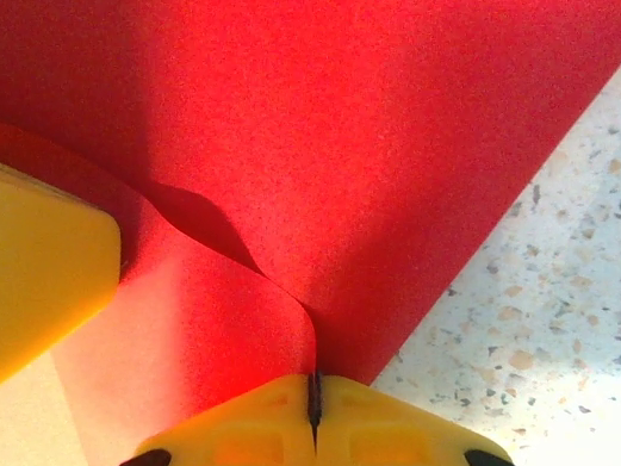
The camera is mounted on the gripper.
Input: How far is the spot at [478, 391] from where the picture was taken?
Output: around 9.1 cm
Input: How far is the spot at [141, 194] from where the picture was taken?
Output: around 8.3 cm
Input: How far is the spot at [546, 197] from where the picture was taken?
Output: around 7.8 cm
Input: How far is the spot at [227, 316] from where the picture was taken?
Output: around 8.8 cm
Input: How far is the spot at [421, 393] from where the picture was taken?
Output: around 9.2 cm
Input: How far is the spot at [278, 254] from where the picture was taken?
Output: around 8.5 cm
